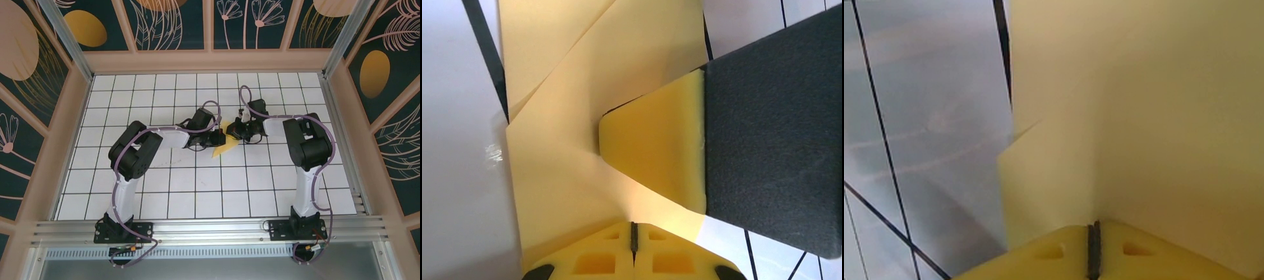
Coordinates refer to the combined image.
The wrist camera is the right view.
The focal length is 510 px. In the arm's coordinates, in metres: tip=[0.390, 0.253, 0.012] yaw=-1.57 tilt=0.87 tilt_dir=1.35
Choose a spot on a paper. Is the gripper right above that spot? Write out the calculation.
Paper: at (1238, 61)
Where the gripper would land: (1108, 246)
Offset right in the image ≈ 0.026 m
Offset up in the image ≈ 0.041 m
Image right, in the arm's axes = (cos(yaw), sin(yaw)) = (cos(-1.57), sin(-1.57)) = (0.001, -1.000)
Image up, in the arm's axes = (-sin(yaw), cos(yaw)) = (1.000, 0.001)
Move = offset right × image right + offset up × image up = 0.026 × (0.001, -1.000) + 0.041 × (1.000, 0.001) = (0.041, -0.026) m
New position = tip + move = (0.390, 0.253) + (0.041, -0.026) = (0.431, 0.227) m
Length of the move = √(0.041² + (-0.026)²) = 0.049 m
Lined up (within 0.02 m)? 0.049 ≥ 0.02, so no
